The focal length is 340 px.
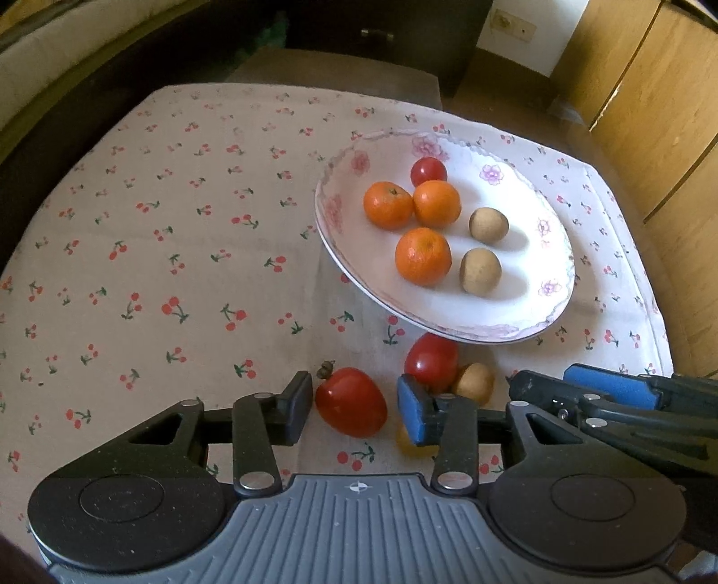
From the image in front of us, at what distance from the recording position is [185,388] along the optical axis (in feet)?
0.514

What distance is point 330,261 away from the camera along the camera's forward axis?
209mm

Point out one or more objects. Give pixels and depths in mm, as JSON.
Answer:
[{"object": "white flowered plate", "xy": [332, 211], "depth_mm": 198}, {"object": "large red tomato", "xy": [351, 401], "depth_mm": 145}, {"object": "tan fruit", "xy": [474, 382], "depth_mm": 165}]

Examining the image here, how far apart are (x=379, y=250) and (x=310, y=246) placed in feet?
0.145

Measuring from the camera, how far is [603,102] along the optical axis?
702mm

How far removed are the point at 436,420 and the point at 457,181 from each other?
0.216 meters

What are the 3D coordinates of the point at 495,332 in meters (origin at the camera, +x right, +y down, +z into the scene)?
(0.075, 0.016, 0.172)

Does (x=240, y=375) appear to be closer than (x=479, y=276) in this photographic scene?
Yes

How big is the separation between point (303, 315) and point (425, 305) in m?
0.070

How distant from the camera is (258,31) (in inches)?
22.76

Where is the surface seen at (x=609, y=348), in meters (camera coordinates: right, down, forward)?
(0.202, 0.036, 0.213)

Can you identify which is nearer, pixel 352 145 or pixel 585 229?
pixel 352 145

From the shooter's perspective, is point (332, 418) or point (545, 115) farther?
point (545, 115)

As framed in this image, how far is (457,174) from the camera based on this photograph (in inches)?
10.07

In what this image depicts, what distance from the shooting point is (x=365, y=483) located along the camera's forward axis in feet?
0.198

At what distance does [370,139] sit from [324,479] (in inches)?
9.08

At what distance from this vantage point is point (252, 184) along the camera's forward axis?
23.2 cm

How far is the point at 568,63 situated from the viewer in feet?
2.793
